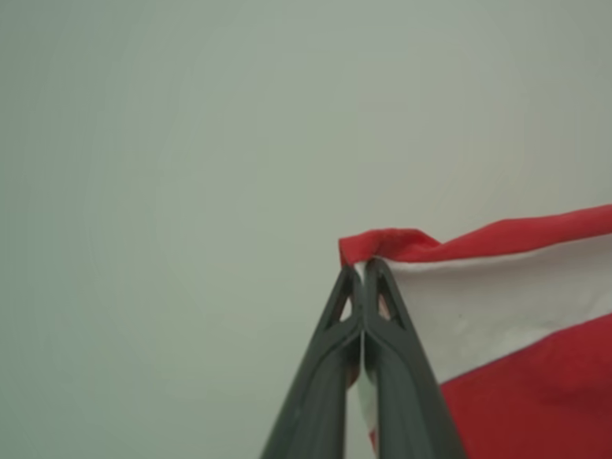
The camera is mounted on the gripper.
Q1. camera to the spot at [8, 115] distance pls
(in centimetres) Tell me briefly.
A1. From the lens, the spot at [8, 115] is about 42 centimetres away.

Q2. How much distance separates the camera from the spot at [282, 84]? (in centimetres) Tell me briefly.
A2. Relative to the camera, the spot at [282, 84] sits at a depth of 44 centimetres.

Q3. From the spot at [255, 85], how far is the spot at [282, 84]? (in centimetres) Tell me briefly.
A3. The distance of the spot at [255, 85] from the spot at [282, 84] is about 3 centimetres.

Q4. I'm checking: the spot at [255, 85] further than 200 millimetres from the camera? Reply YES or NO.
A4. YES

